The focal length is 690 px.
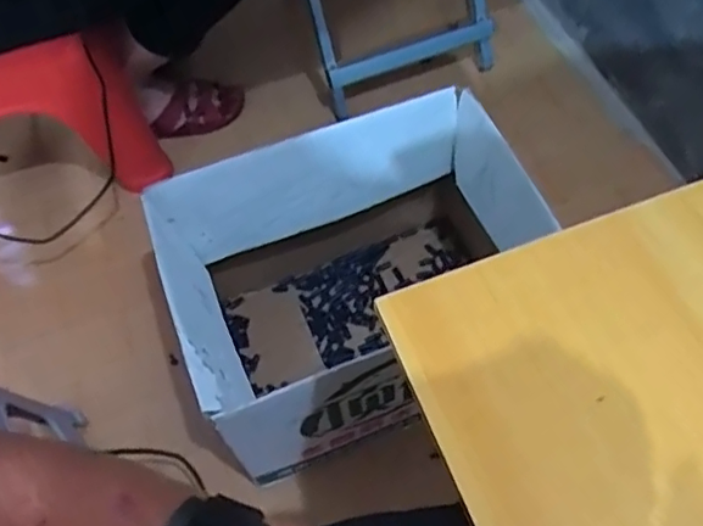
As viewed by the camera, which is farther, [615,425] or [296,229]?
[296,229]

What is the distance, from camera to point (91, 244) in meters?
1.070

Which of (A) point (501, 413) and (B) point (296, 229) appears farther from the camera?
(B) point (296, 229)

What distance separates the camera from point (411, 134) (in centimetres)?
82.6

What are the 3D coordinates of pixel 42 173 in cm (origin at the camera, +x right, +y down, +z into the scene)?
(-51.4, -14.9, 113.8)

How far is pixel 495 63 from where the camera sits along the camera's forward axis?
1242mm

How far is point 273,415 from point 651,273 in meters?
0.382

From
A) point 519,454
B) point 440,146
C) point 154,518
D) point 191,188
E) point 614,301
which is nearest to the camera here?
point 154,518

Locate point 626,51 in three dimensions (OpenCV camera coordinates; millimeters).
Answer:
(445, -342, 1108)

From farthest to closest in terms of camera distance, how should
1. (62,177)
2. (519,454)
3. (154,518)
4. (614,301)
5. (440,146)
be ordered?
(62,177), (440,146), (614,301), (519,454), (154,518)

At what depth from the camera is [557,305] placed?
0.396 metres

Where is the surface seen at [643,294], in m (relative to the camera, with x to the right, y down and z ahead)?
(0.169, 0.018, 0.396)

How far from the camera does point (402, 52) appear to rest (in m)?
1.149

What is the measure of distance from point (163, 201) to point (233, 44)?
0.593 meters

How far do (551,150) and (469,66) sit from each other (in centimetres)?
21.2

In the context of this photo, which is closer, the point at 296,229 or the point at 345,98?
the point at 296,229

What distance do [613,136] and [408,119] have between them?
55.9cm

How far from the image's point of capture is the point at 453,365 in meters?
0.388

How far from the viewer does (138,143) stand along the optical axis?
42.90 inches

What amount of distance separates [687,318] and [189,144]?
0.921 metres

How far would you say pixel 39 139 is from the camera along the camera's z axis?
4.256 feet

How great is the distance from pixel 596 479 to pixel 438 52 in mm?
936

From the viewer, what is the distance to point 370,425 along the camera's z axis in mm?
795
